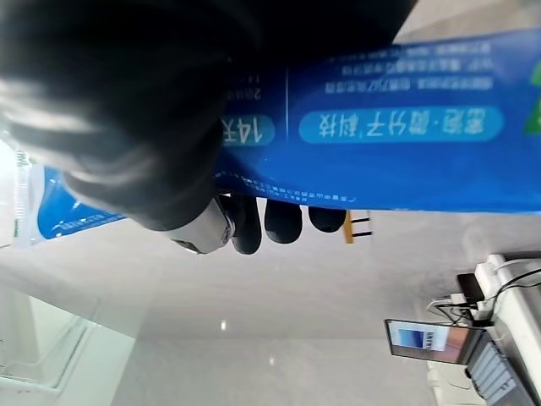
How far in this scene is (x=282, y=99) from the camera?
83 millimetres

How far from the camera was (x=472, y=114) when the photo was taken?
0.074 metres

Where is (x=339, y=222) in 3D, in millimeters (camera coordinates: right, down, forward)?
(39, 4, 130)

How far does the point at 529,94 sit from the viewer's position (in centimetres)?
6.9

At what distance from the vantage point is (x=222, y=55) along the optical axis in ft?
0.214

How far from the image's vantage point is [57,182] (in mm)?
111

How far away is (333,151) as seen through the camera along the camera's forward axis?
0.087 meters

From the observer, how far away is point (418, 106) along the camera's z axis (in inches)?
2.99

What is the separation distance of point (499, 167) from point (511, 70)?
0.026 m

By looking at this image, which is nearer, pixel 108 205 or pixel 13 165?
pixel 108 205

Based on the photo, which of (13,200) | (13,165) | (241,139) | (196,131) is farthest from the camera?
(13,165)

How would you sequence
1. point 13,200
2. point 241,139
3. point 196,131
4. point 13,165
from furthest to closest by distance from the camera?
point 13,165 → point 13,200 → point 241,139 → point 196,131

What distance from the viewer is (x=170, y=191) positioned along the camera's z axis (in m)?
0.071

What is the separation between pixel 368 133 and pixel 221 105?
0.149ft

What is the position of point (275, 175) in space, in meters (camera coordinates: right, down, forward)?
(0.006, -0.014, 0.095)

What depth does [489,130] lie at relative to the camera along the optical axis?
0.074 meters

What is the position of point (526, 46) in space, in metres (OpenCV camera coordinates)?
(0.069, -0.043, 0.067)

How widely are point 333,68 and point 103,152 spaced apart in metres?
0.066

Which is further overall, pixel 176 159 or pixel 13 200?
pixel 13 200

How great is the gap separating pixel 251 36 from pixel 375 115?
1.63 inches

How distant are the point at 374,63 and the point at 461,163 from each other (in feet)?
0.128

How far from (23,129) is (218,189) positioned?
5.7cm

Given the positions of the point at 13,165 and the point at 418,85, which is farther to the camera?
the point at 13,165
